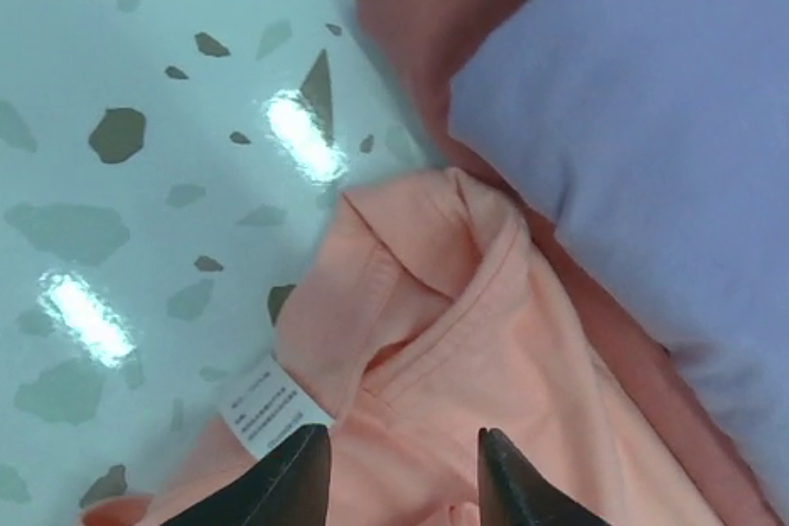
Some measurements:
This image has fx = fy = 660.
pointing line of jaws within 5 cm of the folded lavender t-shirt seen at x=730, y=176
True or false?
Answer: false
gripper to the pink cloth seen at x=444, y=344: go left or go right?
Answer: right
From where this photo was taken, how far away is the folded lavender t-shirt seen at x=730, y=176 in cm?
Answer: 18.7 cm
Question for the scene: gripper goes 10 cm ahead in its facing direction — is the pink cloth seen at x=444, y=344 still beyond it? True or false?
Answer: false
